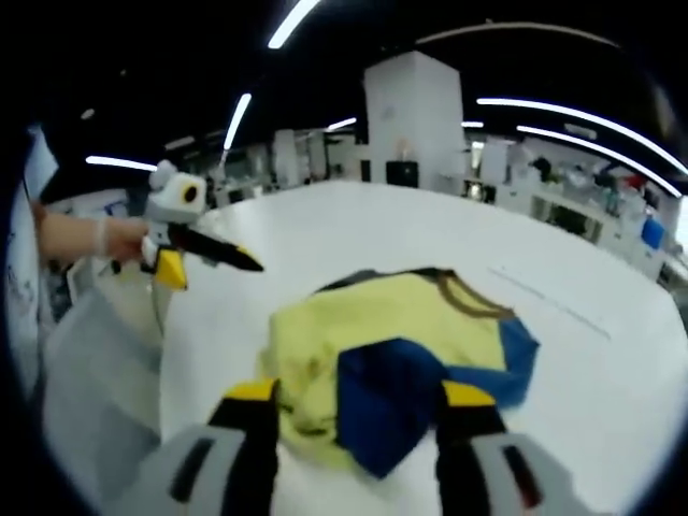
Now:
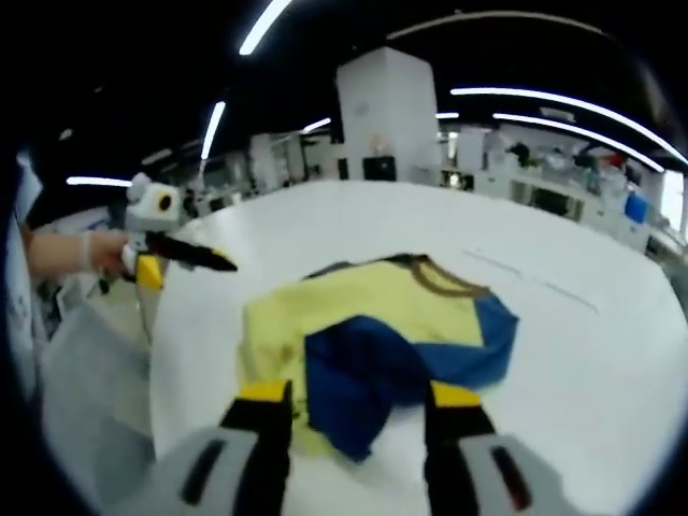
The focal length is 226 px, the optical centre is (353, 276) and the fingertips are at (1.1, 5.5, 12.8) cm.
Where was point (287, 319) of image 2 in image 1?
[316, 330]
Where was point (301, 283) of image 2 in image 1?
[330, 292]
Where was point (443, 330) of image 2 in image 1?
[469, 352]
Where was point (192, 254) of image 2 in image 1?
[216, 249]
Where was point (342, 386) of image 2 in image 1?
[372, 406]
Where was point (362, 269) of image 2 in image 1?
[390, 280]
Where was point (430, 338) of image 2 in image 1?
[457, 360]
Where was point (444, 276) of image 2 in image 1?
[470, 295]
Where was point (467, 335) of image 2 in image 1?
[491, 359]
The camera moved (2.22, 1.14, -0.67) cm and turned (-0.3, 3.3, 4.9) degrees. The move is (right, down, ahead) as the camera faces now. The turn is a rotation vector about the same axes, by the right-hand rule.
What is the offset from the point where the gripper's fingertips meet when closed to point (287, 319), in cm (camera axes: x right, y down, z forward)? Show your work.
Match in image 1: (316, 330)
Lens distortion: too large to triangulate
Estimated depth ≈ 21.1 cm
Right of the camera ≈ -6.5 cm
Down from the camera ≈ 4.2 cm
Offset = (right, down, depth) - fingertips = (-6.5, 4.2, 21.1) - (1.1, 5.5, 12.8) = (-7.6, -1.3, 8.3) cm
Would the fingertips close on that exact spot? no
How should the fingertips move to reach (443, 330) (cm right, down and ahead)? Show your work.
Match in image 1: (469, 352)
Lens distortion: too large to triangulate
Estimated depth ≈ 23.7 cm
Right of the camera ≈ 10.2 cm
Down from the camera ≈ 6.1 cm
Offset = (right, down, depth) - fingertips = (10.2, 6.1, 23.7) - (1.1, 5.5, 12.8) = (9.1, 0.6, 10.9) cm
Would the fingertips close on that exact spot? no
